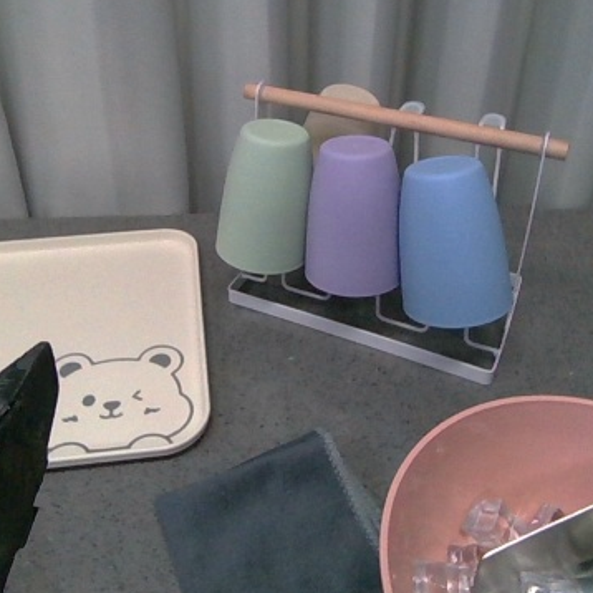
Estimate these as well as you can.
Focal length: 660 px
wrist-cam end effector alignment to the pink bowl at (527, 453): right by 14 centimeters / down by 23 centimeters
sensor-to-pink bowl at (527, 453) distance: 37 centimeters
